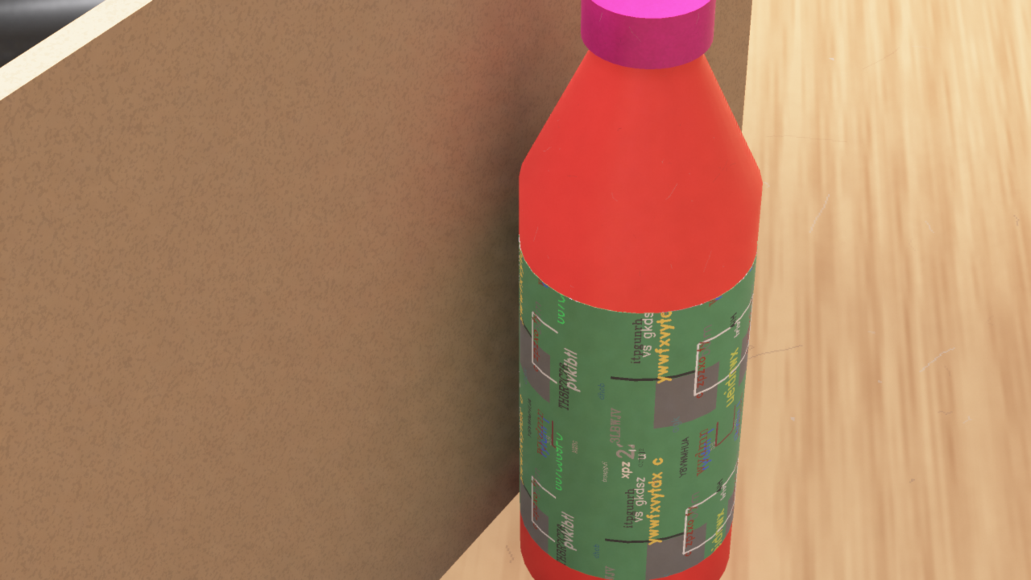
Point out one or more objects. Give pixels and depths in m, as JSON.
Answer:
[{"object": "bottle", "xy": [635, 305], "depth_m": 0.471}]

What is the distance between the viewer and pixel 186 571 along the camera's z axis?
17.17 inches

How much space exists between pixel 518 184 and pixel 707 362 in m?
0.066

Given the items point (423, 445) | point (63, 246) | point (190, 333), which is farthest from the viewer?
point (423, 445)

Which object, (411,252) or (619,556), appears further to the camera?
(619,556)

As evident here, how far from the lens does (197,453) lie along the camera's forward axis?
0.424 metres

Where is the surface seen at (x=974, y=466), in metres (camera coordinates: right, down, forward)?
(0.132, 0.051, 0.583)

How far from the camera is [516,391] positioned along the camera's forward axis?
0.551 m

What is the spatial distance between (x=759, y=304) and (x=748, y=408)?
0.161 ft

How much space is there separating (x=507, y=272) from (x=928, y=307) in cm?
17.8

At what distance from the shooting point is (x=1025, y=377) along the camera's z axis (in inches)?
24.17

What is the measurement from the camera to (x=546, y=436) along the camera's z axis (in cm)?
51.1

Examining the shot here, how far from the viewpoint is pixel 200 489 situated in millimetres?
429

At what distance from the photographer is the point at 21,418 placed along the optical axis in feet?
1.210

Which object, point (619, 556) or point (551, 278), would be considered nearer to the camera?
point (551, 278)

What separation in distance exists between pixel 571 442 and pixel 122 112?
17.9cm

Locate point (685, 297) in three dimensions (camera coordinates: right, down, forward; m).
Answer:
(0.039, 0.002, 0.472)

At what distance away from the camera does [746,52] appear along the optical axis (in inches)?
23.98
